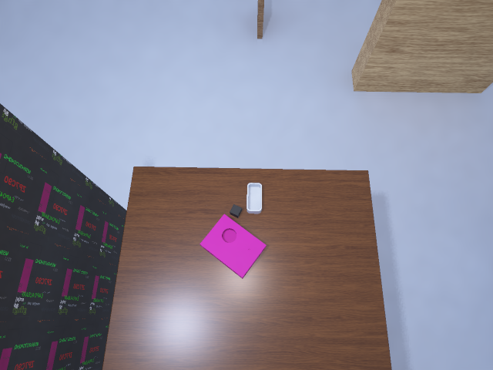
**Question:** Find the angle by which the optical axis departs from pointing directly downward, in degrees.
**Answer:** About 21°.

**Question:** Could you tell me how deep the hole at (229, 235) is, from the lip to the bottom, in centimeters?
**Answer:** About 1.8 centimeters.

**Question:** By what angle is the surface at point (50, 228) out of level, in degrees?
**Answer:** About 90°.

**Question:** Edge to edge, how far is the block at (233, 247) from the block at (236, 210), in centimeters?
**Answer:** About 1.5 centimeters.

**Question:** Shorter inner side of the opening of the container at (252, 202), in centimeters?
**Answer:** About 3.6 centimeters.

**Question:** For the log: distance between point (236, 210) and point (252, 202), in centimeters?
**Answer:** About 5.9 centimeters.

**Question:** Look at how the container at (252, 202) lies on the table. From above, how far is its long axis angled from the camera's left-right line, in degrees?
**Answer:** About 89°.

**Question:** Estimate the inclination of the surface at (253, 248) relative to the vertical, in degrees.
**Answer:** About 89°.

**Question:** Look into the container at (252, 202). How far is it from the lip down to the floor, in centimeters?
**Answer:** About 2.3 centimeters.

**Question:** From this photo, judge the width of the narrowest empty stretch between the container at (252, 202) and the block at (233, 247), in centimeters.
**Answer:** About 5.0 centimeters.

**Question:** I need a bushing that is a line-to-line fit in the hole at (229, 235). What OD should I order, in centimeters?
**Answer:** About 4.0 centimeters.

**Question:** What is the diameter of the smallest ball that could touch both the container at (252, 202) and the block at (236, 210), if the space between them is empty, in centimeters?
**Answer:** About 1.3 centimeters.

